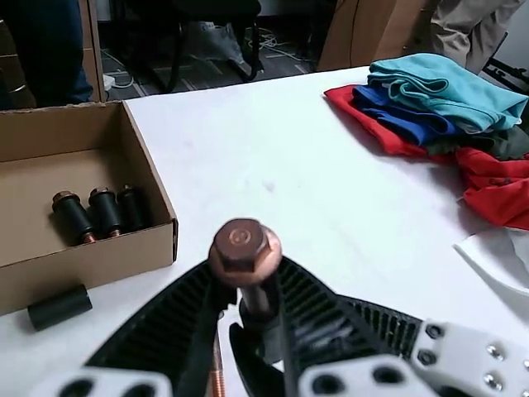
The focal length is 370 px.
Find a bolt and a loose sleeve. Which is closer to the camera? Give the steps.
Bolt: at (245, 247), depth ≈ 10.6 cm
Loose sleeve: at (59, 308), depth ≈ 25.1 cm
Depths: 10.6 < 25.1
Closer to the camera: bolt
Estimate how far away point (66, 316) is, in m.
0.25
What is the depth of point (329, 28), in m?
2.10
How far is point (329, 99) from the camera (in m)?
0.52
